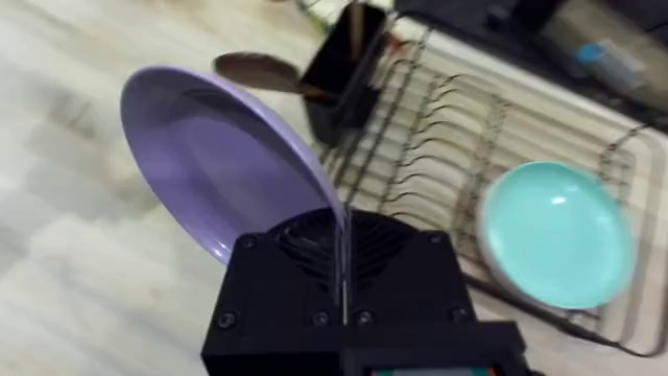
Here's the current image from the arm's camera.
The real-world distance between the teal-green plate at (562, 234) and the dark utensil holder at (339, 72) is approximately 33.8 cm.
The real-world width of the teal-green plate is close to 18.5 cm.
